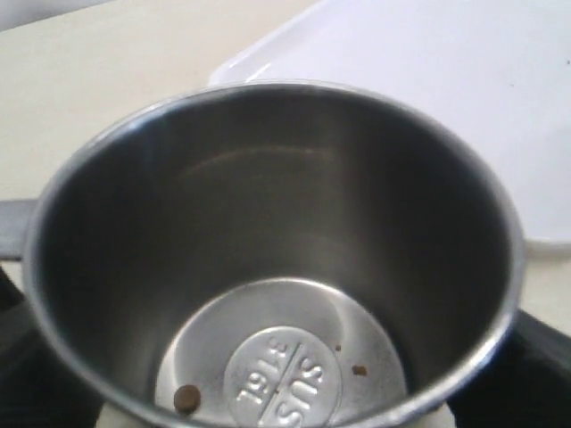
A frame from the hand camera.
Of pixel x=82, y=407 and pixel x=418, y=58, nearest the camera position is pixel x=82, y=407.
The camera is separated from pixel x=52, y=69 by 10.7in.
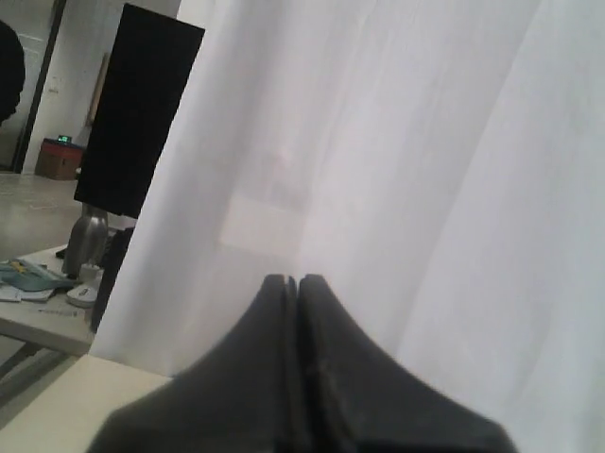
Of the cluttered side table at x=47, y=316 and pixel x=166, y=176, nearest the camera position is pixel x=166, y=176.
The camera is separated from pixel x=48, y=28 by 209.5in.
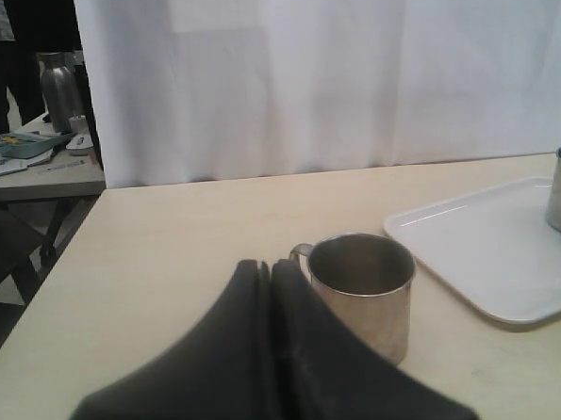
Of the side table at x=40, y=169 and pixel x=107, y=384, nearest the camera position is pixel x=107, y=384.
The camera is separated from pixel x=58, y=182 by 30.5in.
